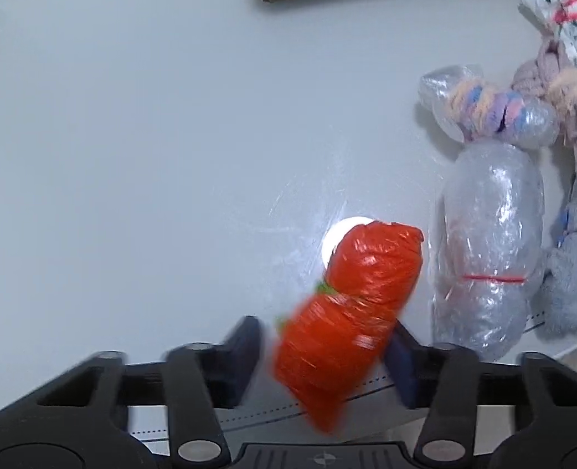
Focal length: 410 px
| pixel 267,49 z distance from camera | 7.8 inches |
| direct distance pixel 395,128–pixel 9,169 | 8.5 inches |
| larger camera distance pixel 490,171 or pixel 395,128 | Pixel 395,128 |
